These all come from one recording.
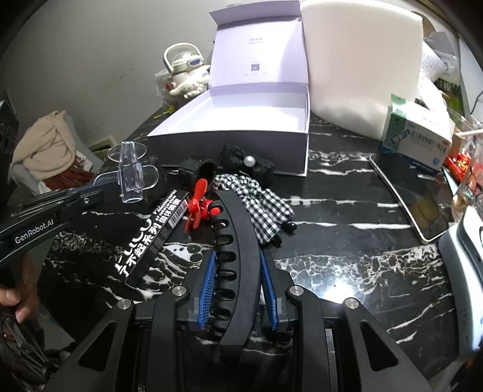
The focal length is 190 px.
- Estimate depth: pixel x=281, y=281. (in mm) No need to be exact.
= 87
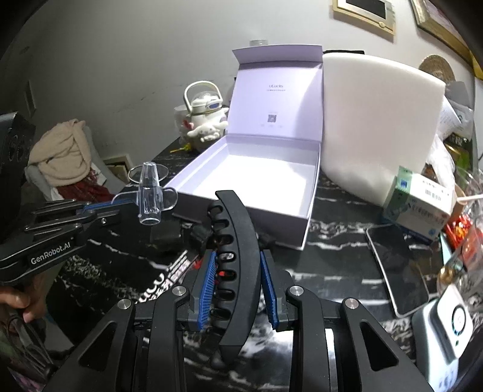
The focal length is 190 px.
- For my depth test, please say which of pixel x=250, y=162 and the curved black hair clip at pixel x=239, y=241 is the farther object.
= pixel x=250, y=162
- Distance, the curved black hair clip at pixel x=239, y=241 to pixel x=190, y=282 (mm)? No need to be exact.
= 43
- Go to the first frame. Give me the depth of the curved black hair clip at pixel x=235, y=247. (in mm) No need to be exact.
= 118
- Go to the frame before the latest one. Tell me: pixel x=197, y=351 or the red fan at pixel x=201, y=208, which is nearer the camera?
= pixel x=197, y=351
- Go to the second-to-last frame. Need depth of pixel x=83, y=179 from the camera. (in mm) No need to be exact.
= 675
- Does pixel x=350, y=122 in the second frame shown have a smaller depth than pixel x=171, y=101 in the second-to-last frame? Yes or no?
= yes
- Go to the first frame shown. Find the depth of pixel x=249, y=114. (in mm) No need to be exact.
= 347
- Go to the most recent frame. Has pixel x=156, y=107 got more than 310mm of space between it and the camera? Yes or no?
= yes
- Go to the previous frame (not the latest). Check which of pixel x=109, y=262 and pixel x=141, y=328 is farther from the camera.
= pixel x=109, y=262
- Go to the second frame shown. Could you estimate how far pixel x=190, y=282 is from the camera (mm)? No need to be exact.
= 90
